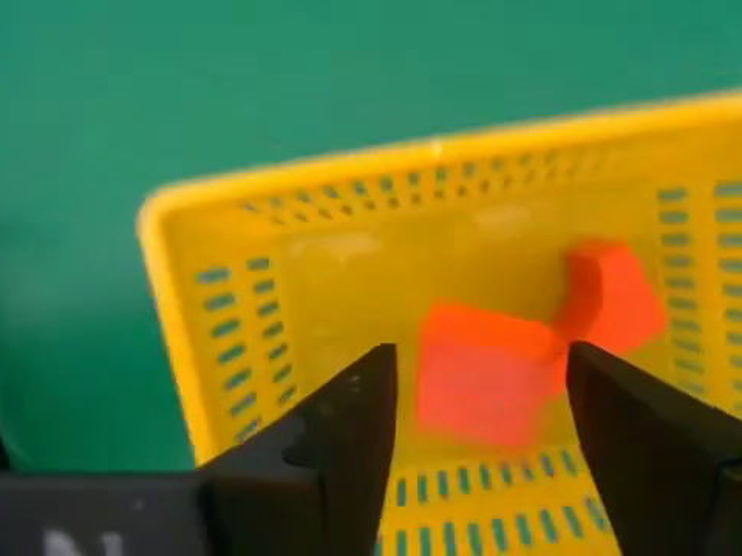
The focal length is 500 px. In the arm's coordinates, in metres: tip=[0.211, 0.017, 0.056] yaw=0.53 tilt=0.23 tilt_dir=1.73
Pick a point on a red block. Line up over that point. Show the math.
Red block: pixel (484, 371)
Going straight down, the gripper lands at: (463, 339)
Gap right in the image ≈ 0.005 m
Gap up in the image ≈ -0.009 m
Image right, in the arm's axes = (cos(yaw), sin(yaw)) = (cos(0.53), sin(0.53)) = (0.863, 0.506)
Image up, in the arm's axes = (-sin(yaw), cos(yaw)) = (-0.506, 0.863)
Move = gap right * image right + gap up * image up = 0.005 * (0.863, 0.506) + (-0.009) * (-0.506, 0.863) = (0.009, -0.005) m
Goal = tip + move = (0.211, 0.017) + (0.009, -0.005) = (0.220, 0.012) m
Distance to move = sqrt(0.009^2 + (-0.005)^2) = 0.010 m
Already lined up (within 0.02 m)? 0.010 < 0.02, so yes
